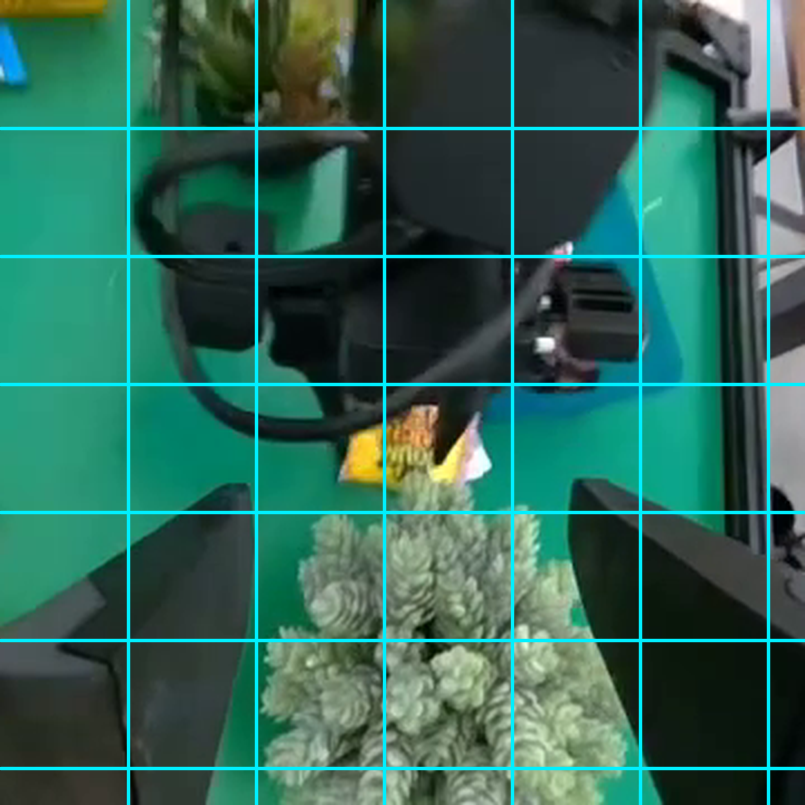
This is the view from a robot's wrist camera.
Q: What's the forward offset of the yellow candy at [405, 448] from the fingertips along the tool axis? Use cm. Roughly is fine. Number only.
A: 26
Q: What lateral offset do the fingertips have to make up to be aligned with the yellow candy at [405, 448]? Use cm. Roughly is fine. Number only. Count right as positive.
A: 3
